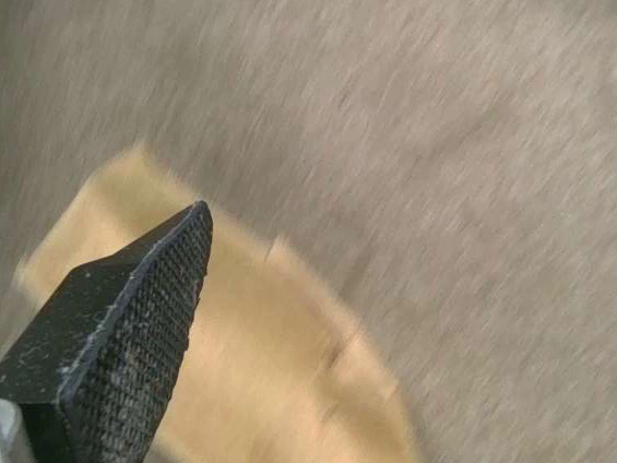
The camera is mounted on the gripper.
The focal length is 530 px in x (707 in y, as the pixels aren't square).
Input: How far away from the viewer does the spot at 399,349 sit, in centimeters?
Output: That's 27.9 centimeters.
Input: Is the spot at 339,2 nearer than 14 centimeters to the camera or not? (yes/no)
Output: No.
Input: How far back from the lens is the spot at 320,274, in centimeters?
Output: 29.4 centimeters from the camera.
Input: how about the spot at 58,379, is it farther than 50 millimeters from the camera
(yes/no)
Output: Yes.
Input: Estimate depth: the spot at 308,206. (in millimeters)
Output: Somewhere near 306 millimeters.
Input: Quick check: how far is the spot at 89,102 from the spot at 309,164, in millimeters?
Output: Looks like 133 millimeters.
